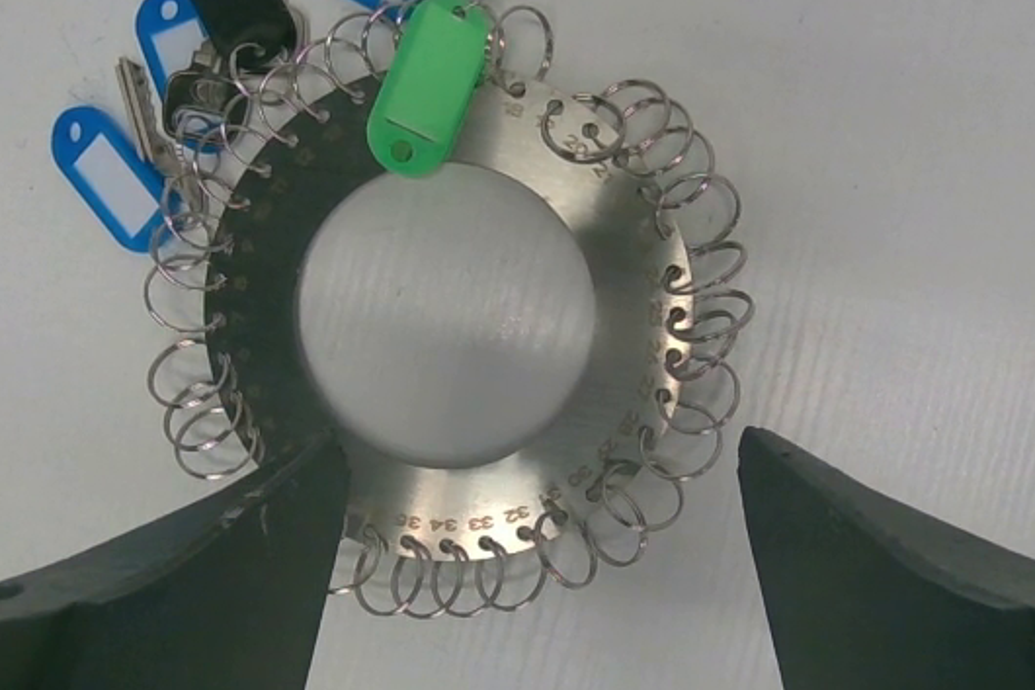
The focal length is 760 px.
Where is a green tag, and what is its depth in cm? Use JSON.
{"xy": [418, 114], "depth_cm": 20.1}
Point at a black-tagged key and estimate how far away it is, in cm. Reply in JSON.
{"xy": [241, 6], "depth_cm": 21.1}
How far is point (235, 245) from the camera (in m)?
0.22
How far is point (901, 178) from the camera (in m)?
0.20
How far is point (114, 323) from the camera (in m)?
0.22
